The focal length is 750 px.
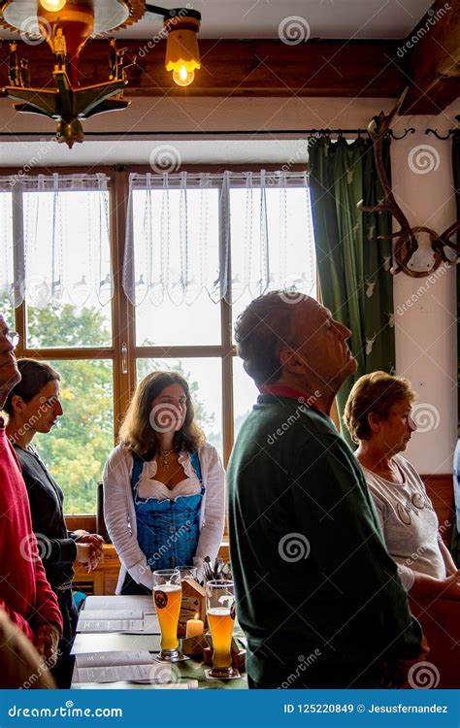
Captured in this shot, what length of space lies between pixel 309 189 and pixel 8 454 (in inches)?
101

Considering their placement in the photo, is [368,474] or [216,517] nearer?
[368,474]

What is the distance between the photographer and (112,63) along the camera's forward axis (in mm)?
2039

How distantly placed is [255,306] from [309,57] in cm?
255

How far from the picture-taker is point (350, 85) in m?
3.75

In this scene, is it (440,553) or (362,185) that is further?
(362,185)

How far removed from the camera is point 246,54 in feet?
12.1

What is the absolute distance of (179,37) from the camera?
7.07 ft

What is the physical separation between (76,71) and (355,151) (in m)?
2.12

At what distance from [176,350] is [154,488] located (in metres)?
1.59

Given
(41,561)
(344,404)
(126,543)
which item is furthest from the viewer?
(344,404)

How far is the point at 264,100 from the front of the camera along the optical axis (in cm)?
382

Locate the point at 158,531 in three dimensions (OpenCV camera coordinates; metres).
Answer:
(-0.25, 0.59, 2.63)

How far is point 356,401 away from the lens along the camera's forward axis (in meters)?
2.35

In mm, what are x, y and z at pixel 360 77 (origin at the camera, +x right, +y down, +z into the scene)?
(653, -1435, 3758)

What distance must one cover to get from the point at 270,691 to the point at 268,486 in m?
0.39

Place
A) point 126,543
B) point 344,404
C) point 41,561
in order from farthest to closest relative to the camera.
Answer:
point 344,404, point 126,543, point 41,561

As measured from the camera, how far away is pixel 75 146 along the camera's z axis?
12.7 feet

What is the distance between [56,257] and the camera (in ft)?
13.2

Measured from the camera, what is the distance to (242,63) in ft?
12.1

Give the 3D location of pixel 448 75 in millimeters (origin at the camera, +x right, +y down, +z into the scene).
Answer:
(979, -1292, 3359)

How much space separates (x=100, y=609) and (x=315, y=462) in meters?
1.26

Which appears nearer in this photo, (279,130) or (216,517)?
(216,517)
